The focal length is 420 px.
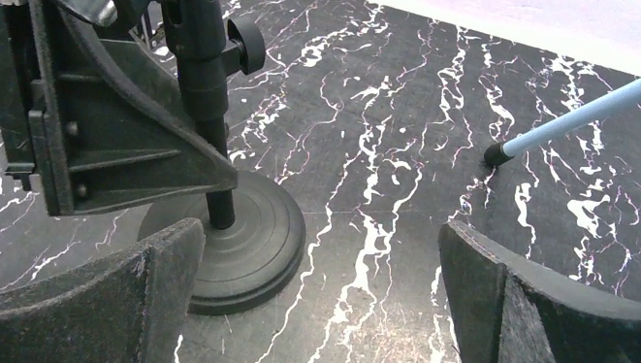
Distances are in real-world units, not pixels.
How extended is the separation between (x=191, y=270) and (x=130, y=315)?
4.0 centimetres

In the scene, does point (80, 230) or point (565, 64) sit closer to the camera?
point (80, 230)

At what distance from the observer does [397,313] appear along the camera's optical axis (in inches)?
10.75

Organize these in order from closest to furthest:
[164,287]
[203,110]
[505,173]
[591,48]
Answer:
[164,287] < [203,110] < [505,173] < [591,48]

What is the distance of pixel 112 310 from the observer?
9.2 centimetres

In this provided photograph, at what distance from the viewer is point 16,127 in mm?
173

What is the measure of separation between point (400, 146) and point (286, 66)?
0.160 metres

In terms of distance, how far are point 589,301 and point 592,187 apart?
359 mm

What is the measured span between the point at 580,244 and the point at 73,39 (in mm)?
357

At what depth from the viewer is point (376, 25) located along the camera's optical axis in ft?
1.777

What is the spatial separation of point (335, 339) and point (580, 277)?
0.192 meters

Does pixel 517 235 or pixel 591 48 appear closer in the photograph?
pixel 517 235

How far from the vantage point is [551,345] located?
0.071m

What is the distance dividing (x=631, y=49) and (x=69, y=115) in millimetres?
630

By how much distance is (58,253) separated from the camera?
28.3 cm

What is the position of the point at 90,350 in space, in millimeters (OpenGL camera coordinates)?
(-45, -33, -84)

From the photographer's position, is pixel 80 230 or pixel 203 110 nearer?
pixel 203 110

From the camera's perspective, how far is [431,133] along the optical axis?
1.317 feet

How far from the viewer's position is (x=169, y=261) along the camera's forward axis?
0.121 meters

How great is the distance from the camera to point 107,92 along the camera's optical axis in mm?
178

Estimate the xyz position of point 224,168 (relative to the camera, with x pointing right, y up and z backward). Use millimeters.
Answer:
(-49, 7, -218)

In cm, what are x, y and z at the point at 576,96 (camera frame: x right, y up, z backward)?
(29.8, 9.9, -47.1)

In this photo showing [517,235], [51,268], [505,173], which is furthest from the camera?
[505,173]
